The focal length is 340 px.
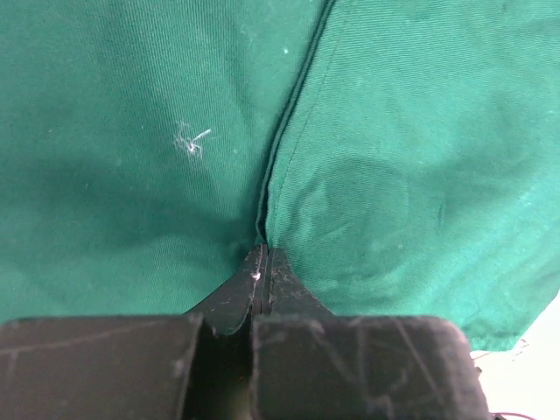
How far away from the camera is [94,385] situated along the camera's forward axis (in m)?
0.029

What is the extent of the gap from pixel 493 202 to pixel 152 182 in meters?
0.183

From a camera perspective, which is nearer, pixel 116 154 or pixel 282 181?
pixel 116 154

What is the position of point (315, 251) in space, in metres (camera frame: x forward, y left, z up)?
(0.173, -0.017, -0.018)

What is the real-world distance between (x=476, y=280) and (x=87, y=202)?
0.752ft

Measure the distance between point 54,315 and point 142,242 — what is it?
0.046 m

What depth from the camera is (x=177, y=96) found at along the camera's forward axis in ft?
0.372

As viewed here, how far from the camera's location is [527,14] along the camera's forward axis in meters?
0.154

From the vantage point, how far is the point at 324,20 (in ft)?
0.396

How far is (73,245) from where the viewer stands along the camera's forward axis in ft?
0.414

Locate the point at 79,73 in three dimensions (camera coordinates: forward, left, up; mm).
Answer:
(97, 58, 40)

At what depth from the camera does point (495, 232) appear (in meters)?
0.206

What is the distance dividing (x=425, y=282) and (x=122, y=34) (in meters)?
0.199

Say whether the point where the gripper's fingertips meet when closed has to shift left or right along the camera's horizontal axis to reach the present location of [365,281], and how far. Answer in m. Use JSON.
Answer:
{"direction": "right", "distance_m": 0.054}

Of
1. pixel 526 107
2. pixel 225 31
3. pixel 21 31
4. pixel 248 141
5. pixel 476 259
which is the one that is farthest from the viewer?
pixel 476 259

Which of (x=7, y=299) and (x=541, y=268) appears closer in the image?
(x=7, y=299)

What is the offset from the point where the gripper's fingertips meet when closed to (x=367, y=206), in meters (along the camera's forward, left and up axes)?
(0.022, -0.049, 0.020)

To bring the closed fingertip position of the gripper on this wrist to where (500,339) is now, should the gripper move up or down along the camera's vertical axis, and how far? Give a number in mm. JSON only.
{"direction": "down", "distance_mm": 78}

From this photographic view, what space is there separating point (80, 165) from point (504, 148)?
20.2 centimetres

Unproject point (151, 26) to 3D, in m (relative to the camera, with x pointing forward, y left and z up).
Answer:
(0.098, 0.038, 0.055)

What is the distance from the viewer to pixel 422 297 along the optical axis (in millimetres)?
216

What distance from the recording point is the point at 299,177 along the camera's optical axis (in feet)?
0.497

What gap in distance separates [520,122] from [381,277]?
11.2 cm

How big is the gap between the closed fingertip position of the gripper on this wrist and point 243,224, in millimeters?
17

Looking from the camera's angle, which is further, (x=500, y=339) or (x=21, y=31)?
(x=500, y=339)

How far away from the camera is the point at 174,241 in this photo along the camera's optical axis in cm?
14.5

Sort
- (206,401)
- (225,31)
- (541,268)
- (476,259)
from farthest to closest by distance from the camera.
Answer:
(541,268) → (476,259) → (225,31) → (206,401)
